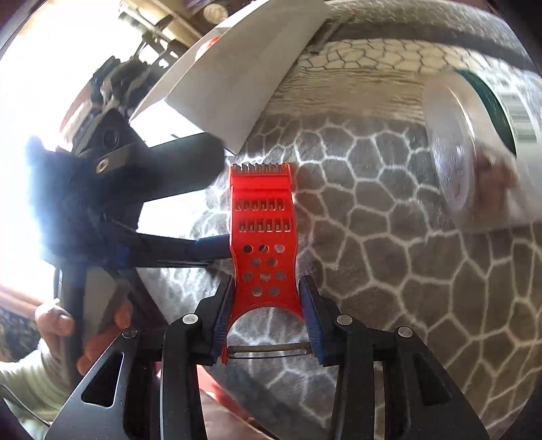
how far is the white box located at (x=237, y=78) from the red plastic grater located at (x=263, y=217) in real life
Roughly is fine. 155 mm
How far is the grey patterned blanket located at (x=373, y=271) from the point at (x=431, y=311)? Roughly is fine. 46 mm
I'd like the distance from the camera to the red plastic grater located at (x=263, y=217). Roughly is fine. 140 mm
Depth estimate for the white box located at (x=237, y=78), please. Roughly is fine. 177 mm
